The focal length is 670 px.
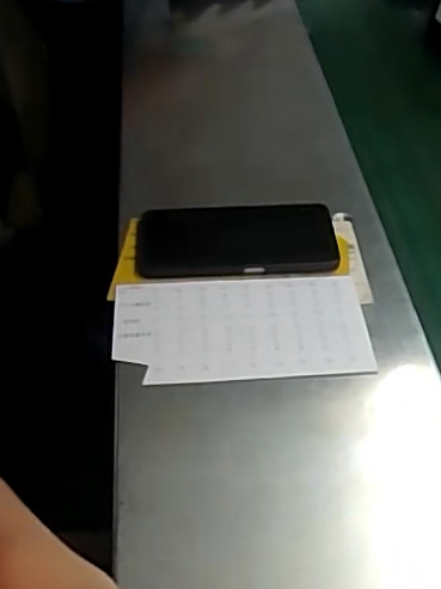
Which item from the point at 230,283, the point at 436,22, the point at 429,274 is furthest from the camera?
the point at 436,22

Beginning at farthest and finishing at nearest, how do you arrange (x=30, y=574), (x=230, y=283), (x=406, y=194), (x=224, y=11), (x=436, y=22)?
(x=224, y=11) > (x=436, y=22) > (x=406, y=194) > (x=230, y=283) > (x=30, y=574)

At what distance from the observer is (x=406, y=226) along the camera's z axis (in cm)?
65.3

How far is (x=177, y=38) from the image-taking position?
0.987 m

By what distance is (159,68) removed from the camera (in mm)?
924

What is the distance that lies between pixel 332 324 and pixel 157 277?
14.8 centimetres

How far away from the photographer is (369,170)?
733mm

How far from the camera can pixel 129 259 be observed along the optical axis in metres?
0.576

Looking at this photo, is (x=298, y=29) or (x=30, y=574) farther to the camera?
(x=298, y=29)

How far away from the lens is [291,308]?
0.541 metres

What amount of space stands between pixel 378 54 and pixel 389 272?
1.553ft

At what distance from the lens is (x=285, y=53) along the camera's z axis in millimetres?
828

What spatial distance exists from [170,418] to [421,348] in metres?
0.196

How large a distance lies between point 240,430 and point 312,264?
156mm

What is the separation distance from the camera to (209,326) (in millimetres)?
528

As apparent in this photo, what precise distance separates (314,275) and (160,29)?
54.3cm

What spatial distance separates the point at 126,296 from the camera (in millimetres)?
544

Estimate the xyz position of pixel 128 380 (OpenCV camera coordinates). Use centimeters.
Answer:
(-6.6, 6.1, 49.4)

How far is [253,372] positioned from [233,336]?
36mm

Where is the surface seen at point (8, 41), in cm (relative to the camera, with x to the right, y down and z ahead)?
(-46.2, -55.3, 144.1)

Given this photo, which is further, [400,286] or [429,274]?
[429,274]

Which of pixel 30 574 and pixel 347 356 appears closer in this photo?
pixel 30 574

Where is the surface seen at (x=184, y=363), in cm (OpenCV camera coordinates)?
(-2.6, 5.0, 50.4)
